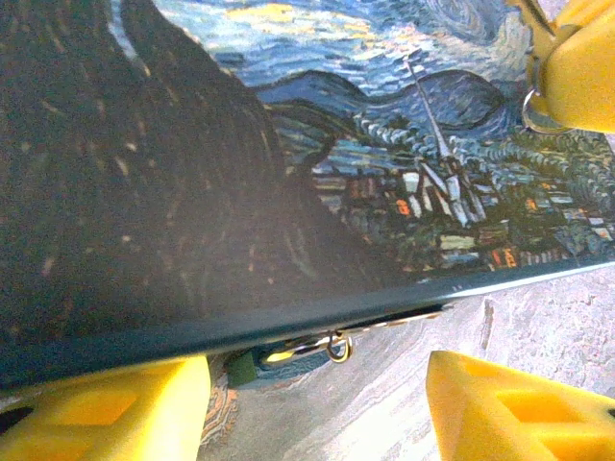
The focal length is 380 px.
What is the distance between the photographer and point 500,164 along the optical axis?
76 millimetres

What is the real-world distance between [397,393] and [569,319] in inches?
4.81

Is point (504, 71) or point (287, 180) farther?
point (504, 71)

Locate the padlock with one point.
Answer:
(332, 348)

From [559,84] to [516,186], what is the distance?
2.3 cm

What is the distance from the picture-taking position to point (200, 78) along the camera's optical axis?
0.162 feet

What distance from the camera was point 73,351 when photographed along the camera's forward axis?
3.2 cm

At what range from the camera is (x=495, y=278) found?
6.3 centimetres

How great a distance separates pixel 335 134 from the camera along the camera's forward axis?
0.187ft

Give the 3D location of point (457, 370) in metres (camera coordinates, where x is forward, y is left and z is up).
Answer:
(0.077, -0.030, -0.029)

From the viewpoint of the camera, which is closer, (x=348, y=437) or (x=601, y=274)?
(x=348, y=437)

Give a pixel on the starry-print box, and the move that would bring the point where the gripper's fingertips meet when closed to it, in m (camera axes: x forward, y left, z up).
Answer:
(288, 144), offset (-0.041, 0.005, 0.047)

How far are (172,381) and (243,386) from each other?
0.132 ft

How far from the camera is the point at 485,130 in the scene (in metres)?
0.078

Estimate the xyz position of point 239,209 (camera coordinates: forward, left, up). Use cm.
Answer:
(4.5, 0.9, 0.3)

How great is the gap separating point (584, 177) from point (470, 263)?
0.183 ft

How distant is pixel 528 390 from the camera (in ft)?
0.227

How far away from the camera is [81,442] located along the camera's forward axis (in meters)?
0.057

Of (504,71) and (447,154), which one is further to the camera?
(504,71)
